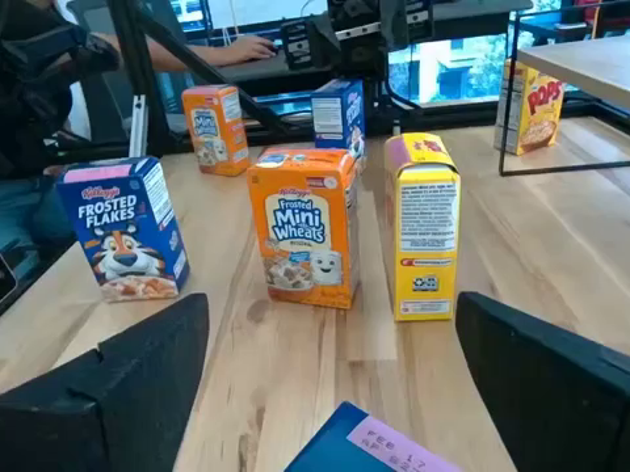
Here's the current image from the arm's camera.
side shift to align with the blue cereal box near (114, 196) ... left 0.157m
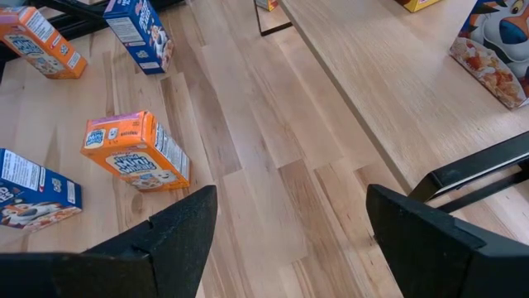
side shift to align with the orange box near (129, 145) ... left 0.155m
